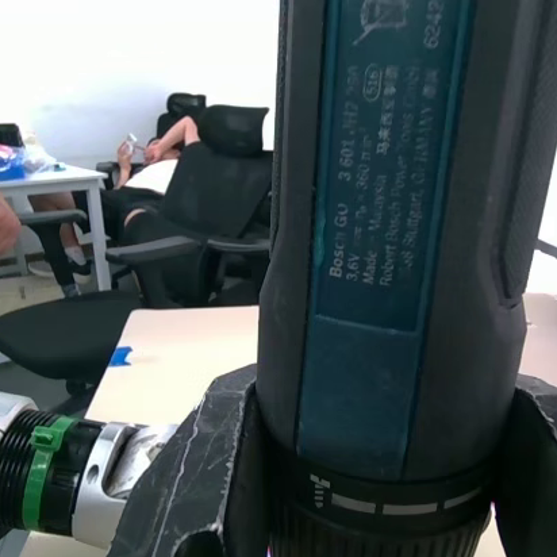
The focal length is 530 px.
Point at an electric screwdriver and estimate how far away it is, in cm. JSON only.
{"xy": [421, 107], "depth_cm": 5.6}
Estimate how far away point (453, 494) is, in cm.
7.2
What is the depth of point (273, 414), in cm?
7.3
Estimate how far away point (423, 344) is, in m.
0.062
